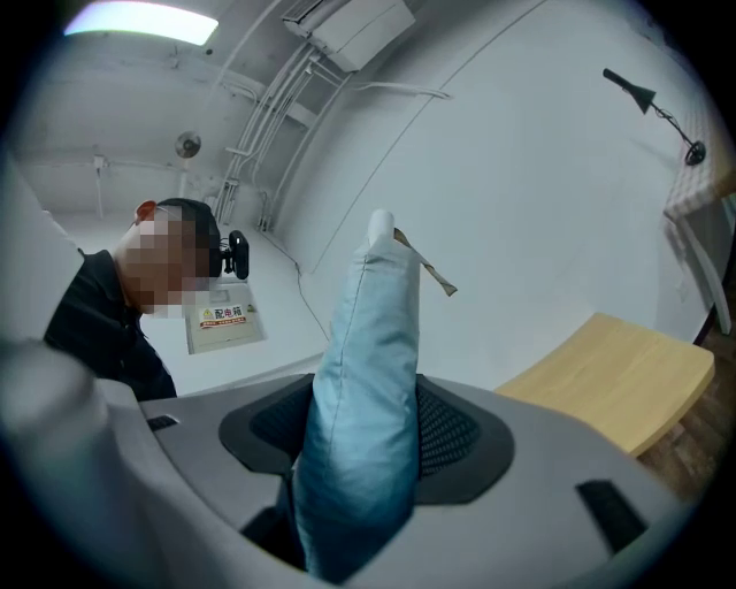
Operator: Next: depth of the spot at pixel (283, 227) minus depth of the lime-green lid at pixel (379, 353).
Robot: lime-green lid not visible
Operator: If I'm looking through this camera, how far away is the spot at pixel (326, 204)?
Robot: 130.5 centimetres
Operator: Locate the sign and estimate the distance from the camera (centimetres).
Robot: (223, 319), 89.2 centimetres
